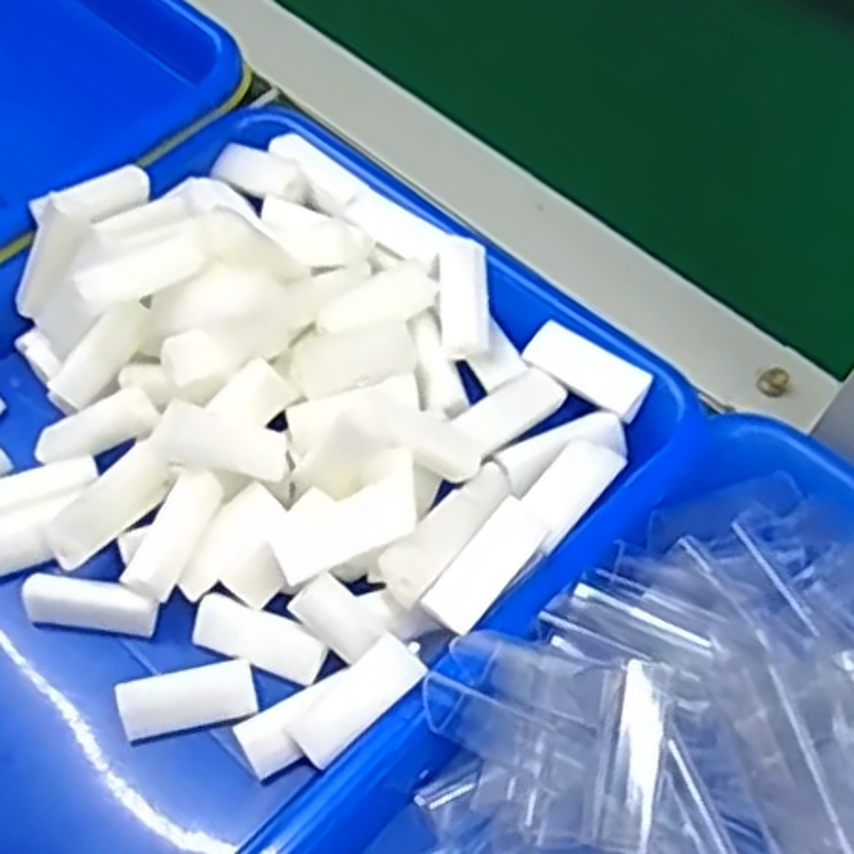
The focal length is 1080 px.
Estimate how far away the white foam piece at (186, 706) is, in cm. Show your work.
Edge pixels: (118, 714), (254, 684)
Real span ≈ 4.7 cm
Span in pixels = √((254 - 118)² + (714 - 684)²) = 139 px
Depth = focal length × real span / span in pixels = 1080 × 4.7 / 139 = 36.5 cm
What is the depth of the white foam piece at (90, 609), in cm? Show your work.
Edge pixels: (20, 596), (158, 613)
Real span ≈ 4.9 cm
Span in pixels = √((158 - 20)² + (613 - 596)²) = 139 px
Depth = focal length × real span / span in pixels = 1080 × 4.9 / 139 = 38.1 cm
